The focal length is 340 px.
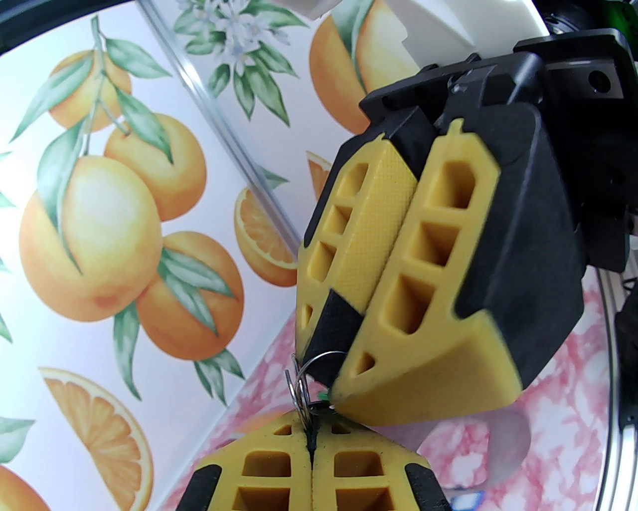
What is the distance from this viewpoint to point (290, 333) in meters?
0.782

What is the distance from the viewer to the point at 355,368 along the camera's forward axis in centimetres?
6.4

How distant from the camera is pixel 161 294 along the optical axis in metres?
0.615

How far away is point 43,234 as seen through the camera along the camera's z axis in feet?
1.433

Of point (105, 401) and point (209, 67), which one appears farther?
point (209, 67)

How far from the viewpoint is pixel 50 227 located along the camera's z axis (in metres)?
0.449

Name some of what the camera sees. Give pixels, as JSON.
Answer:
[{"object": "green key", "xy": [322, 394]}]

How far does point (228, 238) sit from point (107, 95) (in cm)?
43.7

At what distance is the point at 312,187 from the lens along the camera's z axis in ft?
2.535

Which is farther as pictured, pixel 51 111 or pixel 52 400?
pixel 51 111

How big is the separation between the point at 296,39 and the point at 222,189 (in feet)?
1.242

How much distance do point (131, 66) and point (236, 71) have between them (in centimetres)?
25.0

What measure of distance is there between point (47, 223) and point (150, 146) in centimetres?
27.6

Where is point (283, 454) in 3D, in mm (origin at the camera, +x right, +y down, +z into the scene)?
(-6, 46, 67)

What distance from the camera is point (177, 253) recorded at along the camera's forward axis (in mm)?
652

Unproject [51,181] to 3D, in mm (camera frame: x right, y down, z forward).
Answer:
(-471, -136, 449)

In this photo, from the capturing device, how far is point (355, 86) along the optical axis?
563mm

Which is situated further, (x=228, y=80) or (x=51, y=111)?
(x=228, y=80)
